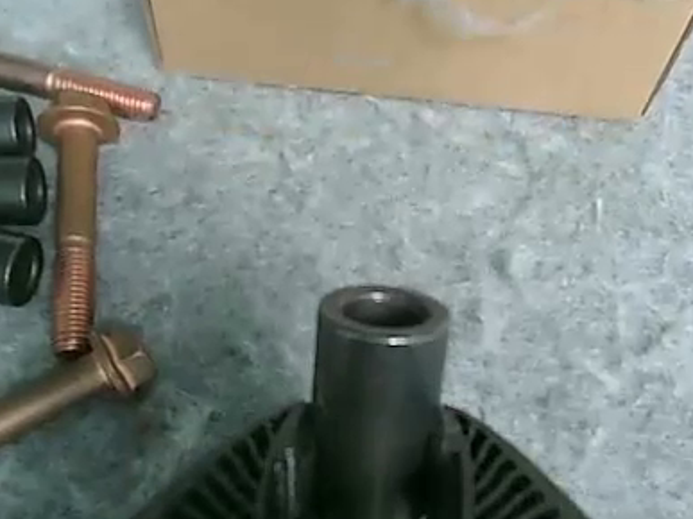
**Which of the cardboard box at x=409, y=22 and the sleeve at x=378, y=357 is at the front, depth-wise? Answer in JSON.**
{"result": "sleeve"}

**What's the camera's distance to the surface at x=410, y=222, in inches? Answer in JSON.**
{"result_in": 9.1}

**i need the depth for the surface at x=341, y=396
Use inches. Answer in JSON.**
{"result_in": 4.6}

